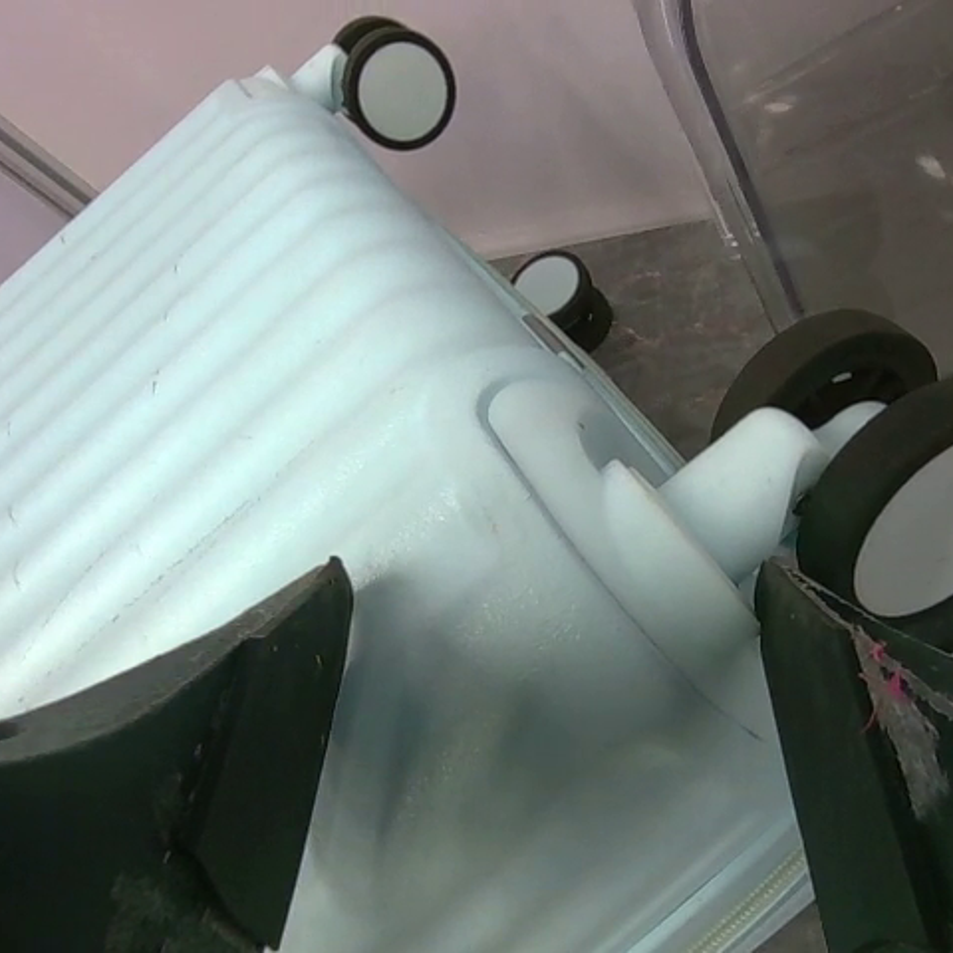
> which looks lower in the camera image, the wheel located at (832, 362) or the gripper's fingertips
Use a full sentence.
In the camera image, the gripper's fingertips appear lower than the wheel located at (832, 362).
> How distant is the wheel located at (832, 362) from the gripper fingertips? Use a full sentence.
Distance from the claw tips to the wheel located at (832, 362) is estimated at 10.1 centimetres.
